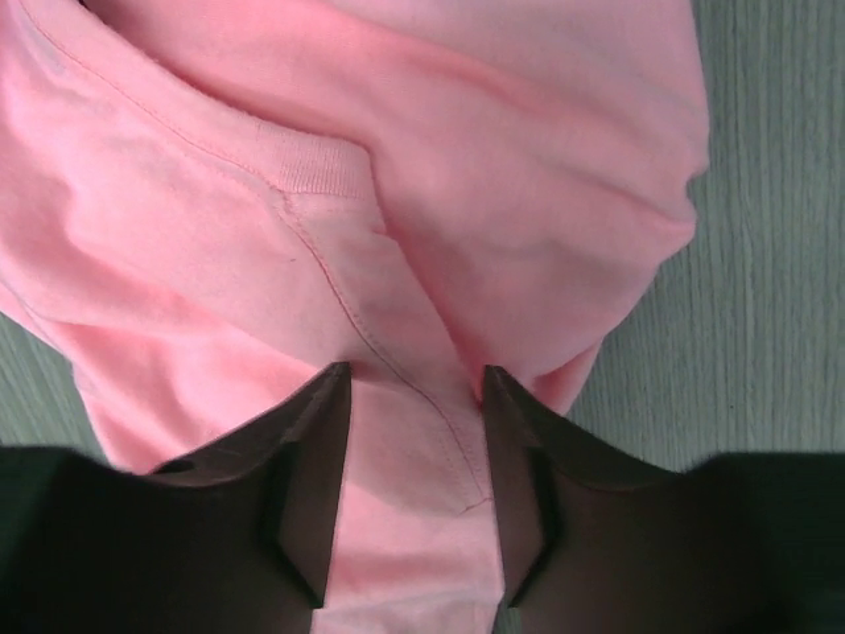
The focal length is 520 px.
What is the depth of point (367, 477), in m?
0.160
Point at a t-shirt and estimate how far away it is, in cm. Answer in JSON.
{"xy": [256, 192], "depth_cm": 13.4}
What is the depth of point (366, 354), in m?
0.145
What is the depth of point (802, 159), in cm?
16.6
